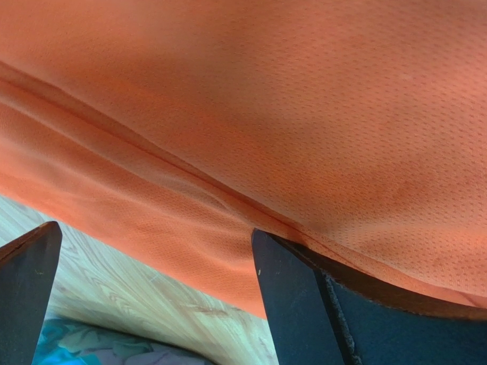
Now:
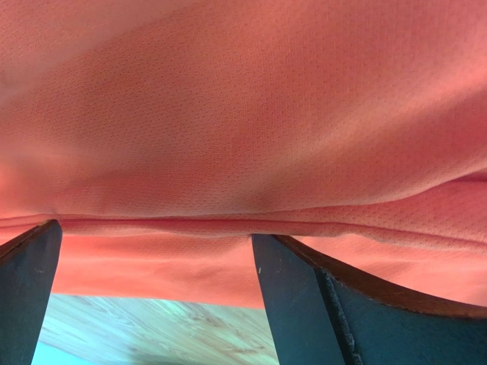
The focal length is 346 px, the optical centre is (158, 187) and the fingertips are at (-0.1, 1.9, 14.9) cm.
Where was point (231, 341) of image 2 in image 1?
[200, 296]
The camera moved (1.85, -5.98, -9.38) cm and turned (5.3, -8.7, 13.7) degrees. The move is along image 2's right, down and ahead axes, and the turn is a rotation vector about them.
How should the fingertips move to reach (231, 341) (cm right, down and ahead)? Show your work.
Same point in image 1: (200, 296)
Lens distortion: small
With the camera's turn undone = (200, 296) rotated by (-5.3, 8.7, -13.7) degrees = (287, 316)
Disparity in x = 287 - 231 = 56 px
Pixels from centre = 287 - 158 = 129 px
Depth = (focal length * move right - pixels from centre * move ahead) / disparity = (346 * 1.85 - 129 * (-9.38)) / 56 = (640.1 - (-1210.02)) / 56 = 1850.12 / 56 = 33.0 cm
Right of the camera = (x - centre x) * depth / focal length = (231 - 158) * 33.0 / 346 = 7.0 cm
Down from the camera = (y - centre y) * depth / focal length = (341 - 187) * 33.0 / 346 = 14.7 cm
Offset = (right, down, depth) - fingertips = (7.0, 14.7, 33.0) - (-0.1, 1.9, 14.9) = (7.1, 12.8, 18.1) cm
Between the fingers? no
